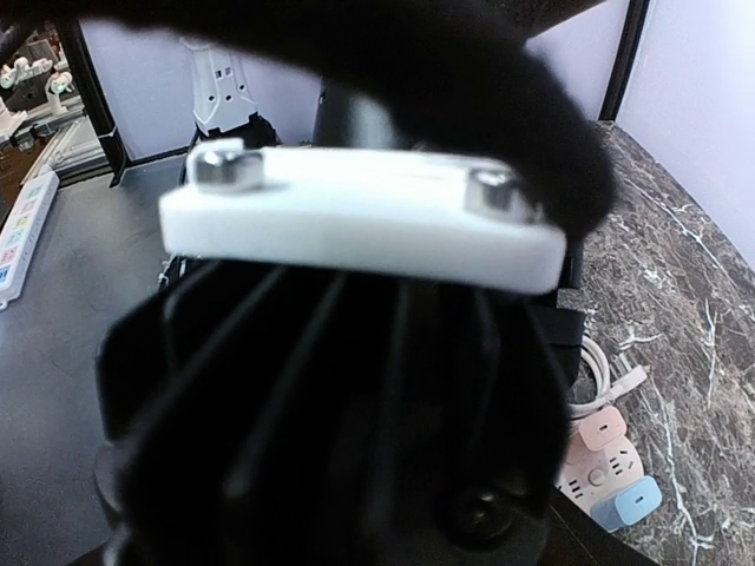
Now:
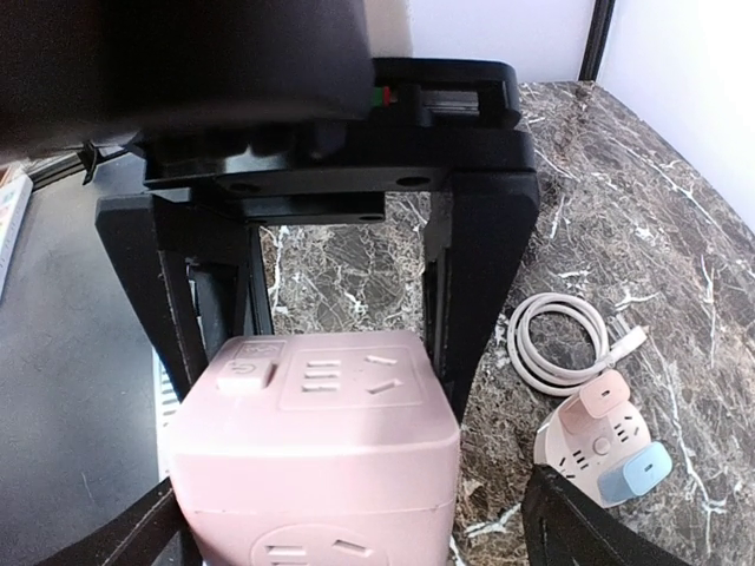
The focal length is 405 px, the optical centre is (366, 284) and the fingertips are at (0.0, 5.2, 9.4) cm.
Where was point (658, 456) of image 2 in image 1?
[649, 490]
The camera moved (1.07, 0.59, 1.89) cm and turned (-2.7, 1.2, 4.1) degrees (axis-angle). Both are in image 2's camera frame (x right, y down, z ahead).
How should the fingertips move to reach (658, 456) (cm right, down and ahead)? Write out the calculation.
Same point in image 1: (649, 490)
Lens distortion: too large to triangulate
Depth by eye ≈ 21.6 cm
Right of the camera ≈ 20.6 cm
Down from the camera ≈ 12.2 cm
From the fingertips = (right, down, depth) - fingertips = (20.6, 12.2, 21.6) - (0.0, 5.2, 9.4) = (20.6, 7.0, 12.2) cm
Between the fingers? no
